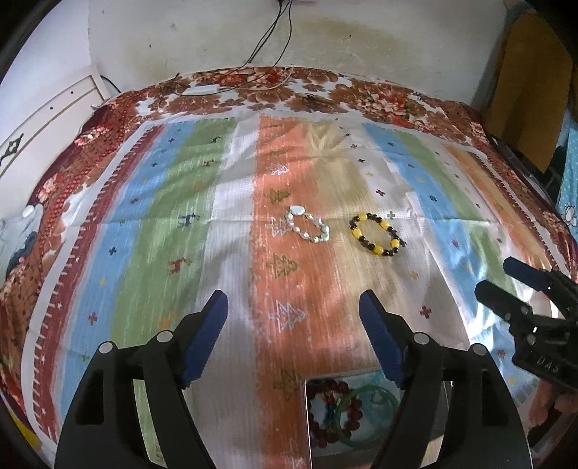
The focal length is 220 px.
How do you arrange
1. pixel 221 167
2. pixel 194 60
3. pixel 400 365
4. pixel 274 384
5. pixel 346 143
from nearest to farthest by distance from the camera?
pixel 400 365 → pixel 274 384 → pixel 221 167 → pixel 346 143 → pixel 194 60

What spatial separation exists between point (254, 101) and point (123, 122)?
48.4 cm

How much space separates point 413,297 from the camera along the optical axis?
0.270 meters

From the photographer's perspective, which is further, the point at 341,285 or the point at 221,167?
the point at 221,167

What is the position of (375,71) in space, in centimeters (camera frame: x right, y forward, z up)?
(38.3, 76.2, 77.4)

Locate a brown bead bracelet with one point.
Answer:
(324, 415)

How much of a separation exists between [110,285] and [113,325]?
0.208ft

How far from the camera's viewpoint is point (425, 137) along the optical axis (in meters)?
0.634

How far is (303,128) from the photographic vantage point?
0.526m

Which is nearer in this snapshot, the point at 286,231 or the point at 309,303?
the point at 309,303

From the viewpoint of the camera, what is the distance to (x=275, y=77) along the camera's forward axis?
0.722 meters

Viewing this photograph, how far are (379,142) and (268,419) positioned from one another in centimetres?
63.6

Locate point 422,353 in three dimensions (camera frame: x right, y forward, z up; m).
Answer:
(0.047, 0.063, -0.042)

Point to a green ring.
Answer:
(376, 411)

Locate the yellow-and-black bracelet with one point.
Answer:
(376, 234)

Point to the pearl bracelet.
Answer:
(307, 227)

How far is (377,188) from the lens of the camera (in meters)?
0.397

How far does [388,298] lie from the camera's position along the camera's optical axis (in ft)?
0.871

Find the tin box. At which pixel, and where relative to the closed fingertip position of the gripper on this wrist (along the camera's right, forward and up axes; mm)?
[307,415], offset (15, 42, -145)

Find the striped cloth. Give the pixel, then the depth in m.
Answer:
(181,215), 0.320 m

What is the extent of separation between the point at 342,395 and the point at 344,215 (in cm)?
26.0

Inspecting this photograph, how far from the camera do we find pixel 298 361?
212 mm

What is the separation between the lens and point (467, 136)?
716mm
